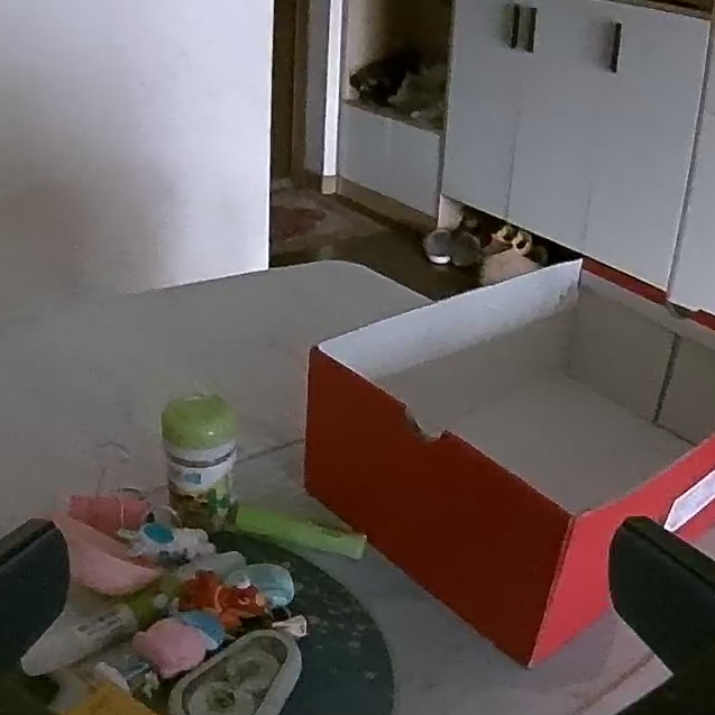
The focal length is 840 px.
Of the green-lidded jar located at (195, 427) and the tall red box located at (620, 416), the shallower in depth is the green-lidded jar.
